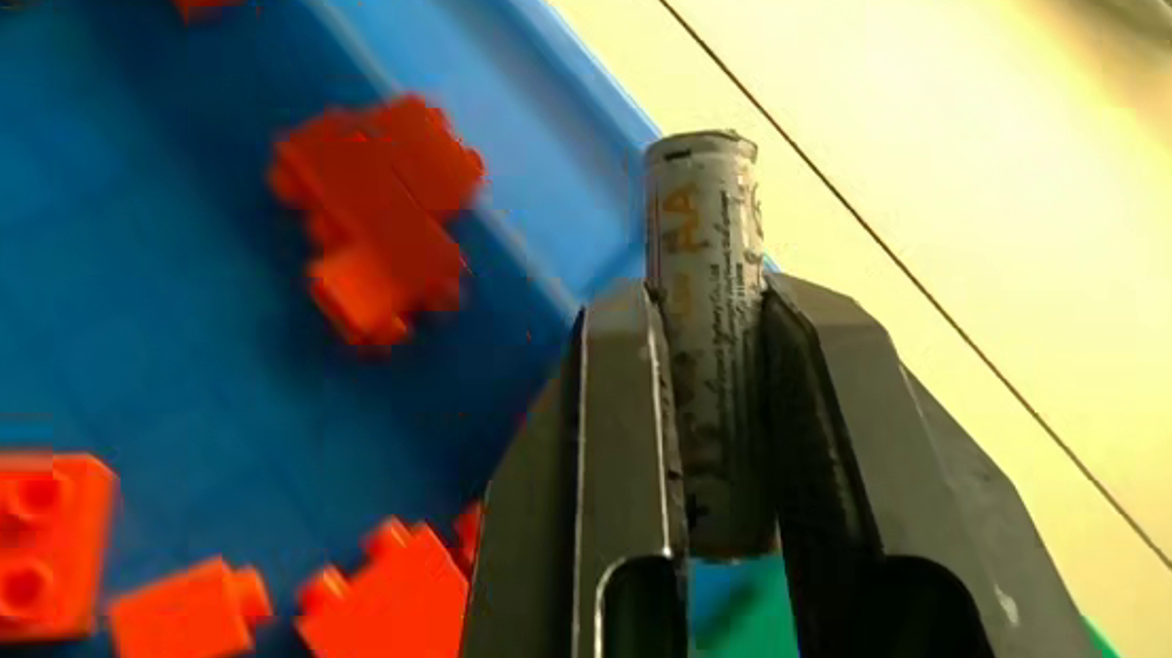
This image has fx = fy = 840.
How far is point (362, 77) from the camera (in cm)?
21.1
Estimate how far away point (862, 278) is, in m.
0.26
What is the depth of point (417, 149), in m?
0.20
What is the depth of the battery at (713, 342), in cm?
9.5
